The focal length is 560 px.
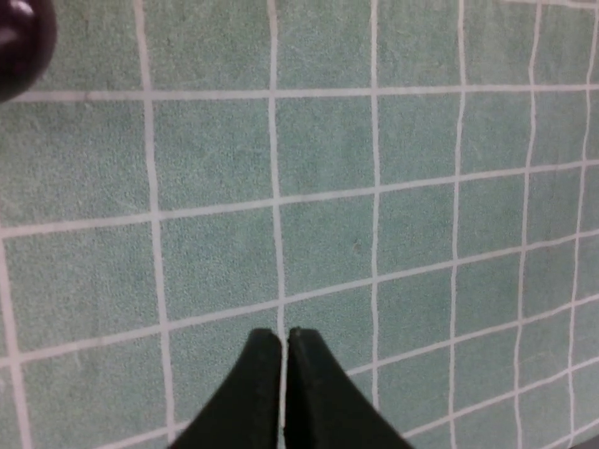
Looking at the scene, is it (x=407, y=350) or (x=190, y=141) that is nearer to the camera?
(x=190, y=141)

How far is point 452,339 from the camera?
0.903 ft

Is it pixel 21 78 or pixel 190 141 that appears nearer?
pixel 21 78

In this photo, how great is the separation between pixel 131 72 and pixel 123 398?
0.356 ft

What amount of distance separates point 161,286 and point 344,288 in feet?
0.259

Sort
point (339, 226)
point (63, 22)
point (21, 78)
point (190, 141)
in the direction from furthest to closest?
point (339, 226) → point (190, 141) → point (63, 22) → point (21, 78)

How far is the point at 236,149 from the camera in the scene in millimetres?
199

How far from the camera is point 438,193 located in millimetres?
256

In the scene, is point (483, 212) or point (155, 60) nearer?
point (155, 60)

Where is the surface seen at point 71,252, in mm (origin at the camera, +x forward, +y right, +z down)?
(174, -72, 9)

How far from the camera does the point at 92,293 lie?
0.180m

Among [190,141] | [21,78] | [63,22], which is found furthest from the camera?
[190,141]

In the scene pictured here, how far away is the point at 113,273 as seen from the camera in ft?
0.598

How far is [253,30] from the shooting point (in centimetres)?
19.5

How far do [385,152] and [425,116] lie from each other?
2.6cm

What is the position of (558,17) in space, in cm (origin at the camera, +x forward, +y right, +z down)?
(28.0, 12.4, -10.0)

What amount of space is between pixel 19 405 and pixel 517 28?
0.838 feet

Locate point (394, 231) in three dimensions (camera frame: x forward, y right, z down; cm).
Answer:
(24.5, 4.1, 0.3)

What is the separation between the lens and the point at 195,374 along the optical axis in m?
0.203

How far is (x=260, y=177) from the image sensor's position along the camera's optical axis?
0.206 metres

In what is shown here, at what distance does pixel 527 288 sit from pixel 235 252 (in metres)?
0.172

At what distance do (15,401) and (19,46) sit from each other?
10.8 cm

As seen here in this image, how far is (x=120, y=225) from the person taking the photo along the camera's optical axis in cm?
18.1
